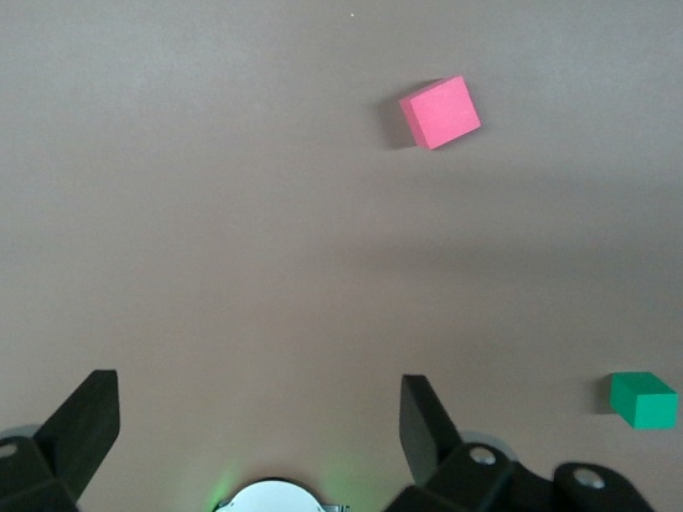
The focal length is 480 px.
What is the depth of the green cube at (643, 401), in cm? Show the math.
Actual span ≈ 7.0 cm
Opposite edges: (643, 372), (643, 428)
Span in pixels = 428 − 372 = 56 px
Depth = focal length × actual span ÷ span in pixels = 480 × 7.0 ÷ 56 = 60.0 cm
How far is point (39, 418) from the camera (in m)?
0.693
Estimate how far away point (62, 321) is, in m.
0.655
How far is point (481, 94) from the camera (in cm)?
56.2
